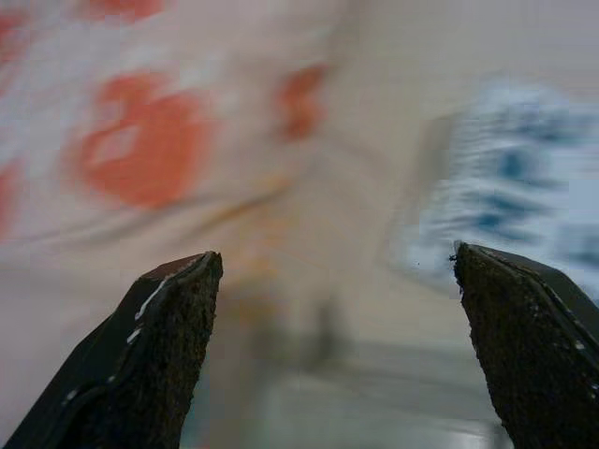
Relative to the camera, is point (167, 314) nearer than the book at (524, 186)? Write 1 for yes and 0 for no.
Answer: 1
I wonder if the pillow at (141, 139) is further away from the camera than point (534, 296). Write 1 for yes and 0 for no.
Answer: 1
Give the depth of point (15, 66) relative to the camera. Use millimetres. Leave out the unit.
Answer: 185
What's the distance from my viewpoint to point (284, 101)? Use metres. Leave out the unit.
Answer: 0.218
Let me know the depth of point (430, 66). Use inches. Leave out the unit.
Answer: 11.7
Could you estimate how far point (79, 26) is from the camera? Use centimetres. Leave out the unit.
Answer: 18.5
